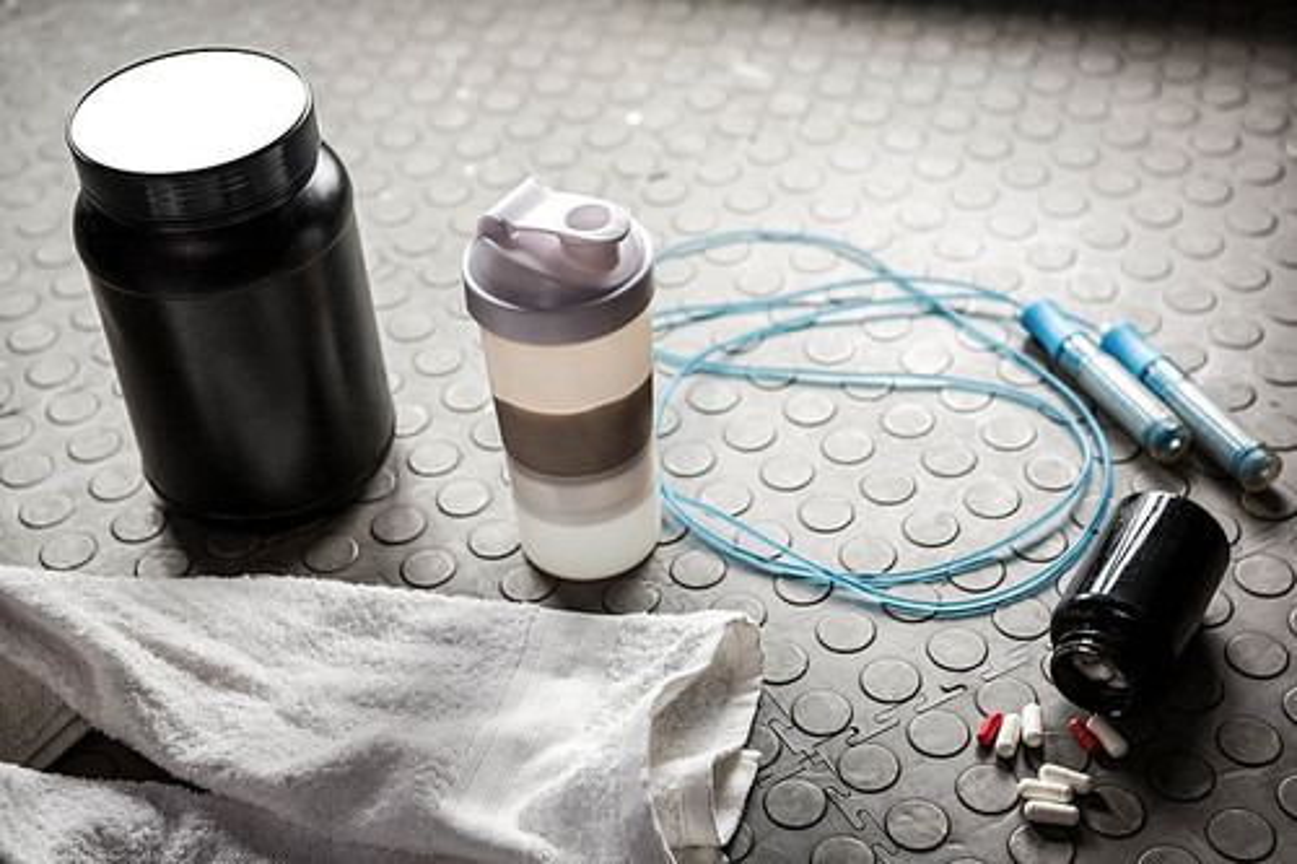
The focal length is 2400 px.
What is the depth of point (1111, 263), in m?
1.422
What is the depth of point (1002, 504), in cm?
127.7
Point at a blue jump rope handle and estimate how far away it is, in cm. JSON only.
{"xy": [1197, 411], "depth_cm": 128.7}
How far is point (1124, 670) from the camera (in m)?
1.132
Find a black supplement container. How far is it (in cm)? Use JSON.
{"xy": [229, 284], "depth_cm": 118.1}
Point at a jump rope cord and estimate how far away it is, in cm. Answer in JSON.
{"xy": [852, 315], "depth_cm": 140.3}
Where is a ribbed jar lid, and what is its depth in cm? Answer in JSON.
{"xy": [195, 136], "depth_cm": 117.5}
